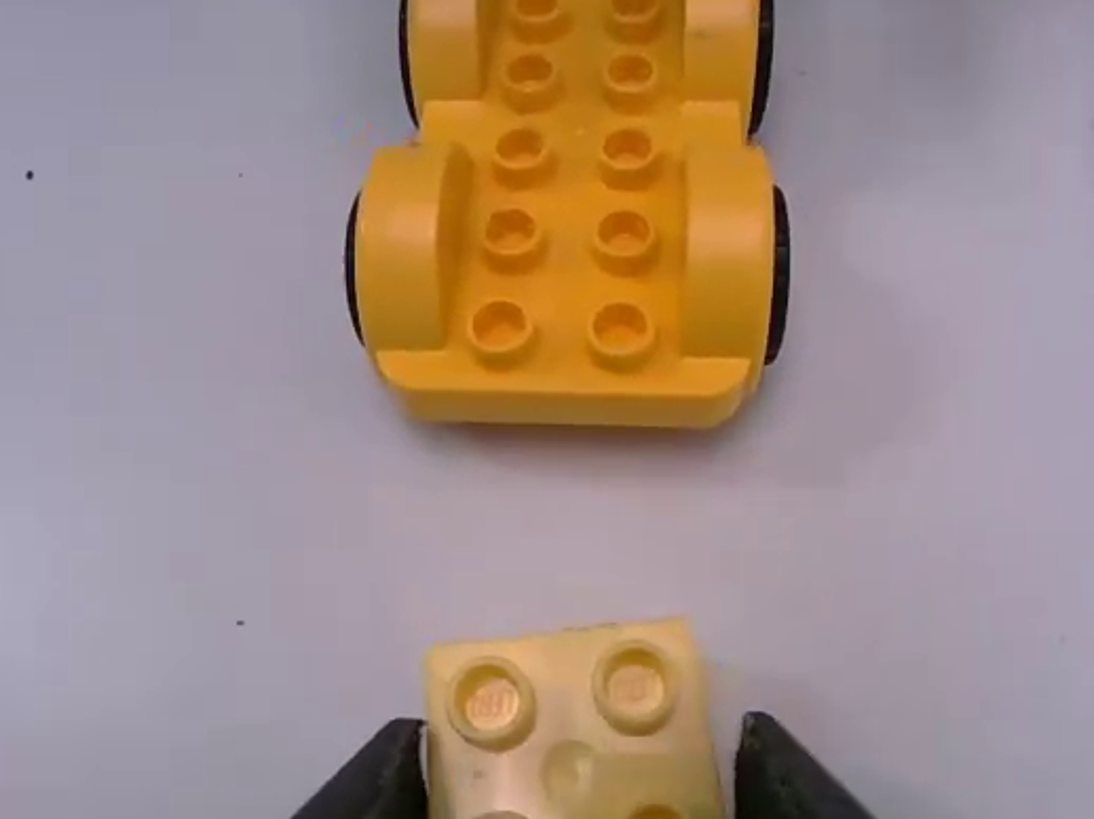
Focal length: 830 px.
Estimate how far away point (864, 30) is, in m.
0.164
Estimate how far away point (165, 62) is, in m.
0.169
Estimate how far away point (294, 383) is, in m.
0.135
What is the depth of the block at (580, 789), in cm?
8.9
